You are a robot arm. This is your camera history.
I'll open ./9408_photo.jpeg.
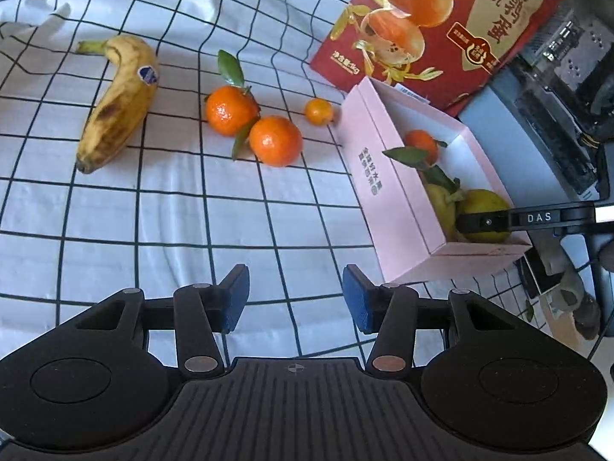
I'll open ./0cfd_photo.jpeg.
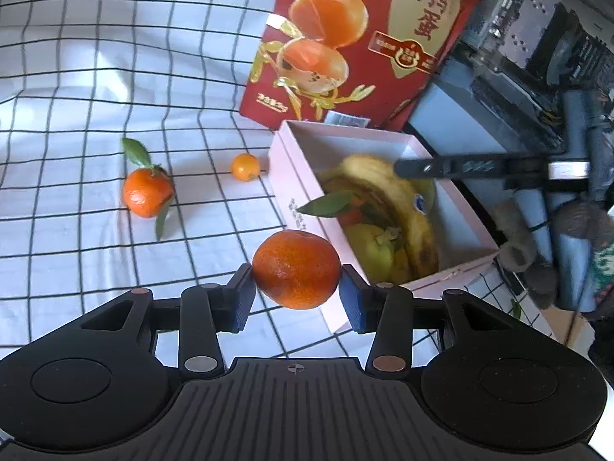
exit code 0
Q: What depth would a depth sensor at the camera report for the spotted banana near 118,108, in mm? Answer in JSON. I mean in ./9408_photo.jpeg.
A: {"estimate_mm": 184}
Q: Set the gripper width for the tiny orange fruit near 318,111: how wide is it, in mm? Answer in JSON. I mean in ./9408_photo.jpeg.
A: {"estimate_mm": 30}
